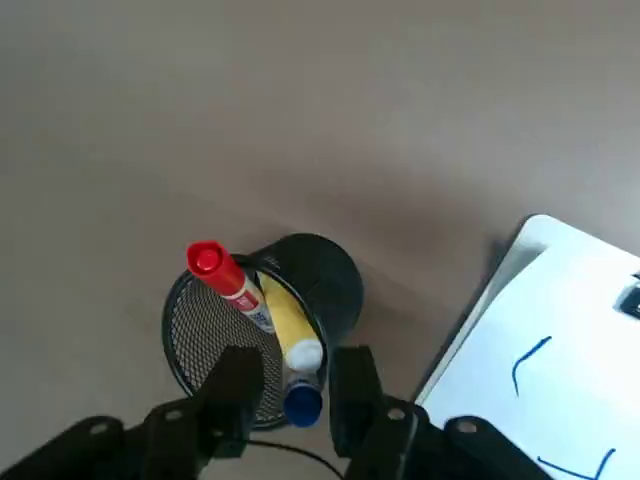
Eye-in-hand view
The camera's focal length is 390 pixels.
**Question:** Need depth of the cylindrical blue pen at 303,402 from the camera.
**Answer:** 144 mm

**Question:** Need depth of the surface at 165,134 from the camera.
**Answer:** 291 mm

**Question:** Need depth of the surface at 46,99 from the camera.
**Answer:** 320 mm

